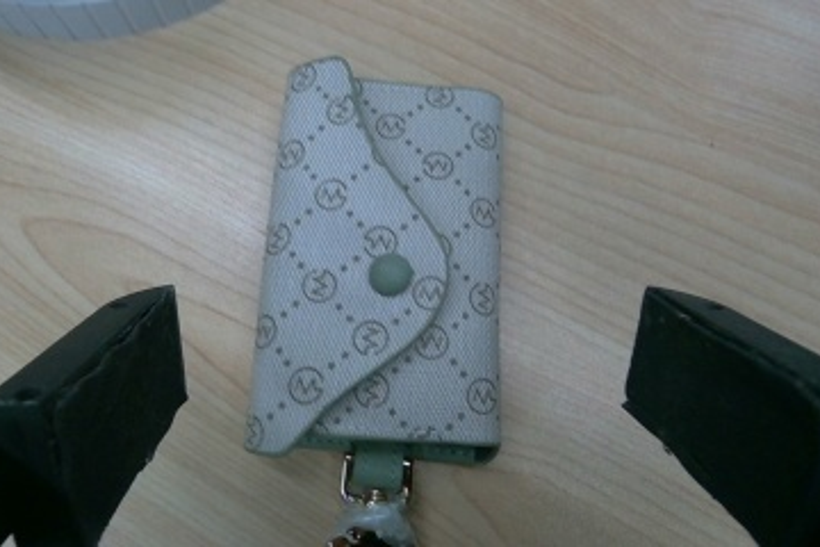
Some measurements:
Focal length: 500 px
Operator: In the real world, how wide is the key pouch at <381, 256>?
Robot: 6.0 centimeters
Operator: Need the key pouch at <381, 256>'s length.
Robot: 9.6 centimeters
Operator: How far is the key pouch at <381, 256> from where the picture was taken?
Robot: 12.3 centimeters
